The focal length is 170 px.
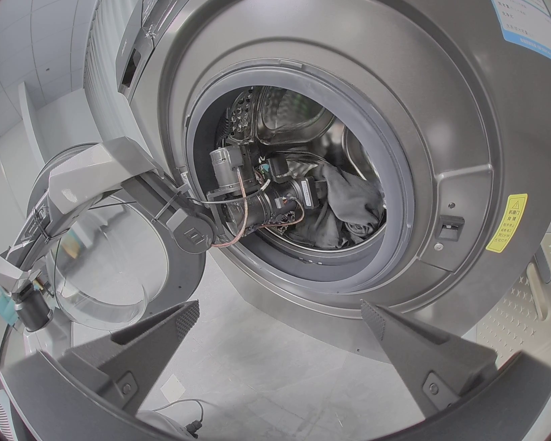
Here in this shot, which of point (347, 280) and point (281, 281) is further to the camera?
point (281, 281)

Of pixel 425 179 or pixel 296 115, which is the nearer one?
pixel 425 179

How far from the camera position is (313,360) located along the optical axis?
416mm

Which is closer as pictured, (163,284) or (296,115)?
(163,284)

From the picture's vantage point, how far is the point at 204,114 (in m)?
0.179

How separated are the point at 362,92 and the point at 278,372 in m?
0.618

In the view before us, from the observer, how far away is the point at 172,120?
0.222m

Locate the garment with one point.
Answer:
(350, 206)

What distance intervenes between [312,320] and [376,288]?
9.14 inches

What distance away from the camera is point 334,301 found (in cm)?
27.4

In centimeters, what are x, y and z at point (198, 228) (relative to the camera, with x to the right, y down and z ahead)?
(-10.3, 1.1, 22.4)

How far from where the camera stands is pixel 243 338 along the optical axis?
0.529 metres

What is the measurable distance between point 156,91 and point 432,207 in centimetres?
36.1

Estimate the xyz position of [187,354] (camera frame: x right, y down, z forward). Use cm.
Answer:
(-32.6, 49.9, 51.0)

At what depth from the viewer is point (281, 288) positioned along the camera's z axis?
0.357 metres

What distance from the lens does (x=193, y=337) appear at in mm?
572

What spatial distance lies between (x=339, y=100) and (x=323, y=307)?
12.69 inches

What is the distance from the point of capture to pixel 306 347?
0.454m
